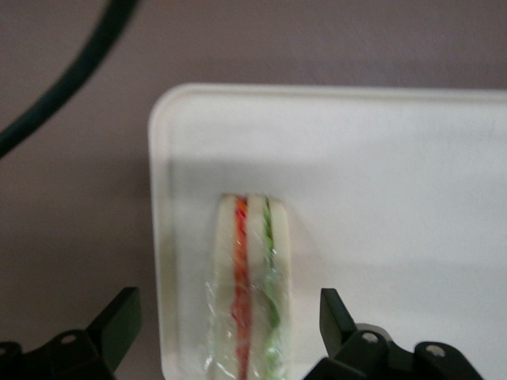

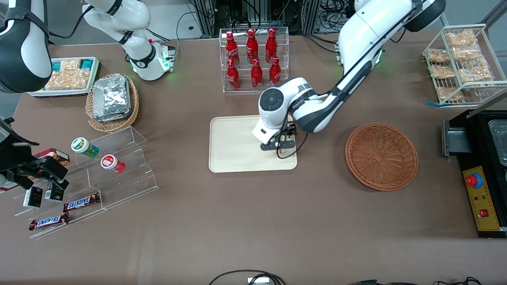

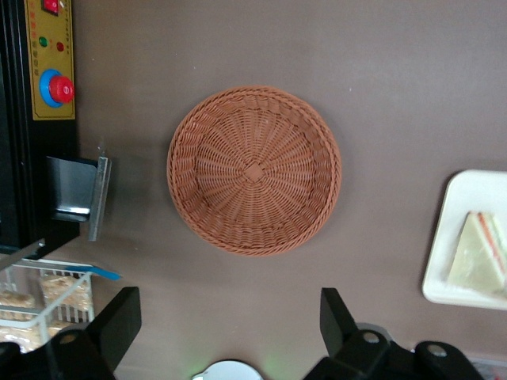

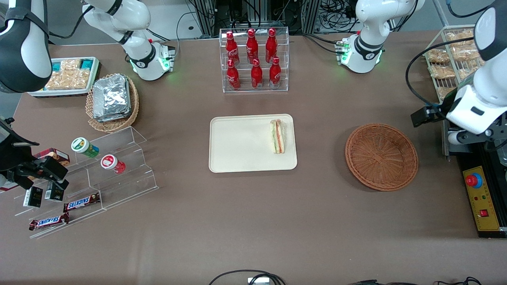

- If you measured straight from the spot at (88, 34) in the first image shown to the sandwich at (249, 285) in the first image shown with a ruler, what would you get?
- Around 20.9 cm.
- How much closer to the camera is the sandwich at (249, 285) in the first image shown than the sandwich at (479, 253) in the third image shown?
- 38.4 cm.
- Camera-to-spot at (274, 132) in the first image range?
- Around 21.8 cm.
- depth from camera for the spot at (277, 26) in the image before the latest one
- Around 49.7 cm.
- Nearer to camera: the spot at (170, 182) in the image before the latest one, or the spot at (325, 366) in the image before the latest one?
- The spot at (325, 366) in the image before the latest one.
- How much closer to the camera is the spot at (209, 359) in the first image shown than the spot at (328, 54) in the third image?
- 31.4 cm.
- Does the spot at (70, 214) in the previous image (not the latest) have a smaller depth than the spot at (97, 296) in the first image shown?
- No.
